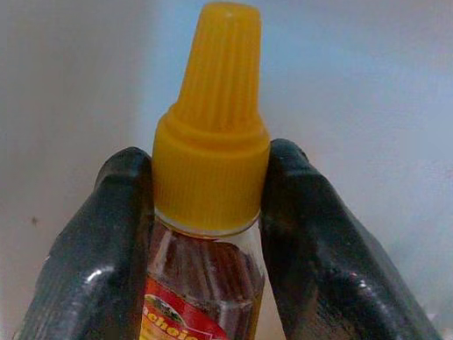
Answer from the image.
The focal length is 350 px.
distance from the sauce bottle at pixel [205, 283] to the yellow cap at pixel [211, 143]: 3.9 cm
the yellow cap width: 2.2 cm
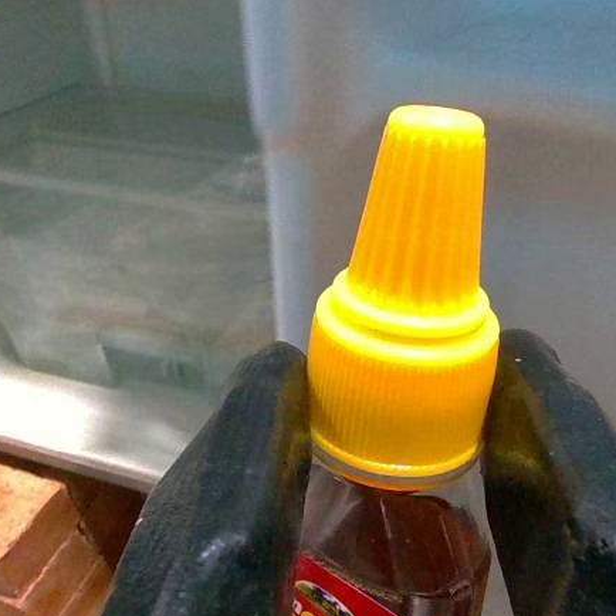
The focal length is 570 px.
distance from the yellow cap at pixel [406, 328] to the sauce bottle at pixel [393, 562]: 3.9 cm
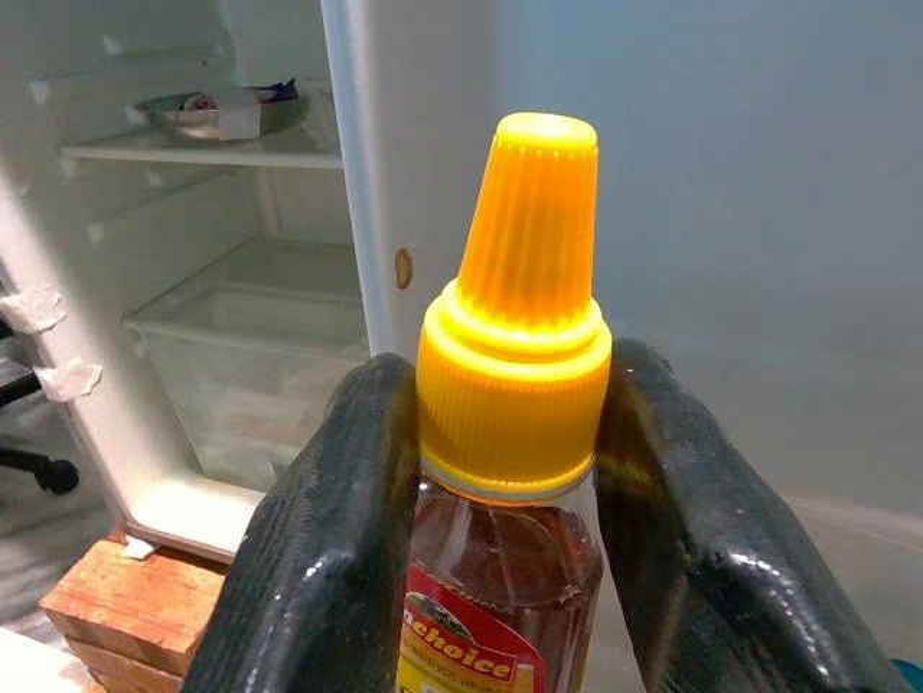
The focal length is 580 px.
distance from the yellow cap at pixel [514, 354] to the yellow-capped bottle at pixel [505, 573]: 3.7 cm
